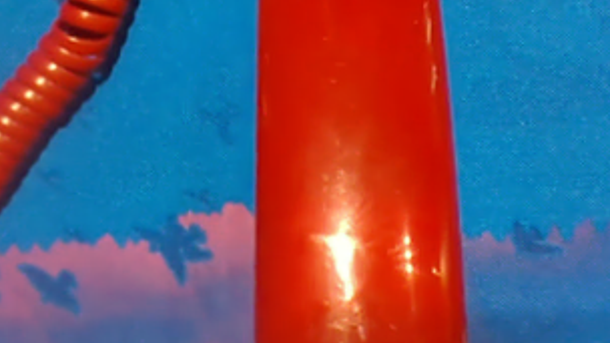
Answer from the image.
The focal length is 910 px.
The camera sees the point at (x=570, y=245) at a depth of 248 mm.
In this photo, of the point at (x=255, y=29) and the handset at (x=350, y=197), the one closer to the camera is the handset at (x=350, y=197).
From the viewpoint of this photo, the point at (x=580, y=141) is 250 mm away.
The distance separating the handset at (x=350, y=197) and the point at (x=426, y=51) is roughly 40 mm.
